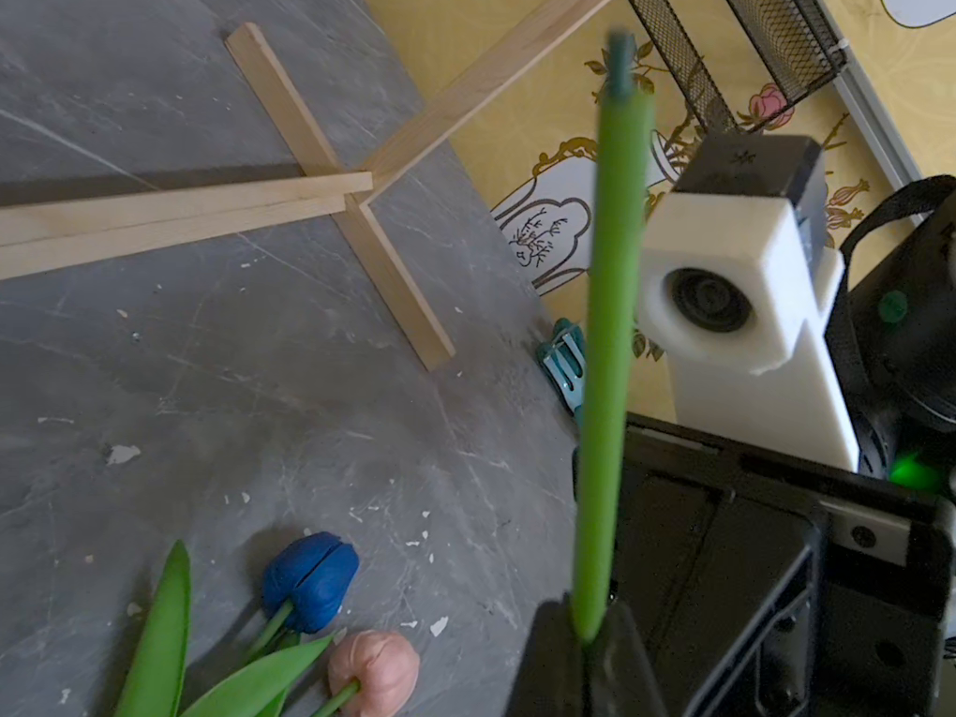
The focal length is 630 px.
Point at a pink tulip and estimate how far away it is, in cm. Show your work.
Position in the image: (375, 660)
Edge pixels: (345, 638), (402, 707)
Span in the image = sqrt((402 - 345)**2 + (707 - 638)**2) = 89 px
True span ~ 4.1 cm
Depth = focal length * true span / span in the image = 630 * 4.1 / 89 = 29.0 cm
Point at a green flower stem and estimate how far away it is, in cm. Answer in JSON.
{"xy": [325, 710], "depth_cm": 27.6}
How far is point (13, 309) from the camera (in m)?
0.25
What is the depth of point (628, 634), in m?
0.08
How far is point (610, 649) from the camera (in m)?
0.08
